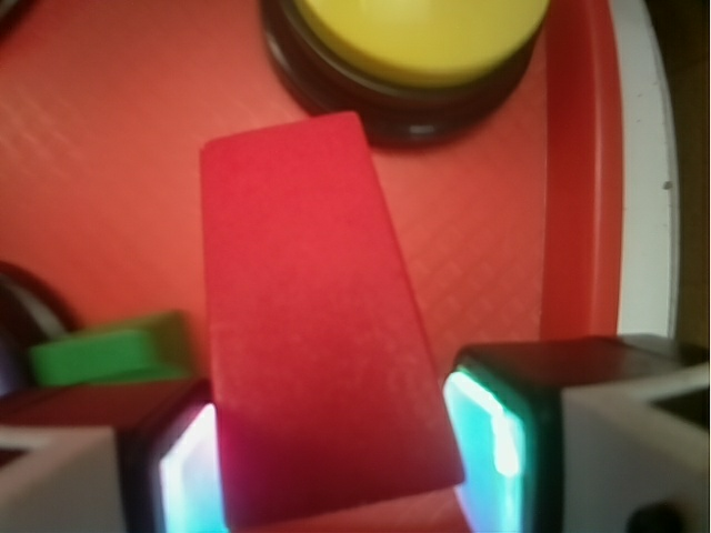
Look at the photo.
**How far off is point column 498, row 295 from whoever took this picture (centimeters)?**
Approx. 12.9 centimeters

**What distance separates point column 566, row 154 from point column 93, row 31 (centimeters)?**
Approx. 17.4 centimeters

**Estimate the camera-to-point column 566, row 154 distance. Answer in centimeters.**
Approx. 12.3 centimeters

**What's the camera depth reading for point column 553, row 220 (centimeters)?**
Approx. 12.7 centimeters

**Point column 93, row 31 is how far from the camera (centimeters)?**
Approx. 12.1 centimeters

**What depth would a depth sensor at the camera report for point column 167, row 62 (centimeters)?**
Approx. 12.3 centimeters

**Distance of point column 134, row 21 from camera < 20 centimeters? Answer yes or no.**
Yes

